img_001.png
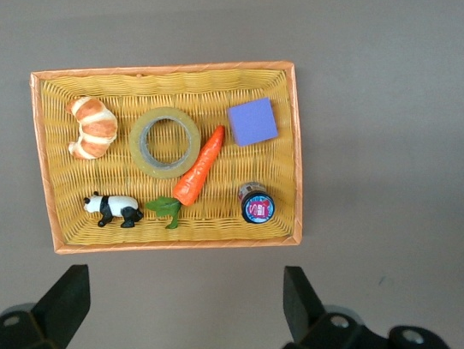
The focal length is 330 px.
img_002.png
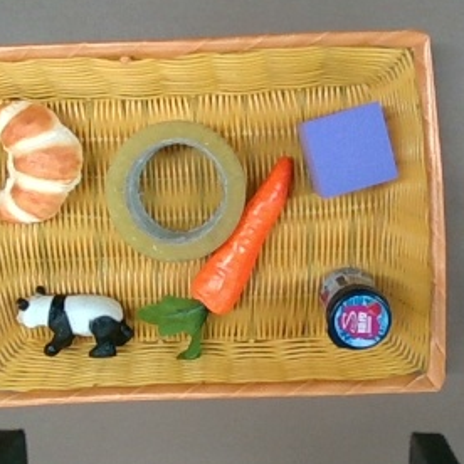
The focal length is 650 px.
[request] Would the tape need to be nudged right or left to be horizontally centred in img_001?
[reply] right
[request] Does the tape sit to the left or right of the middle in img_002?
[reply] left
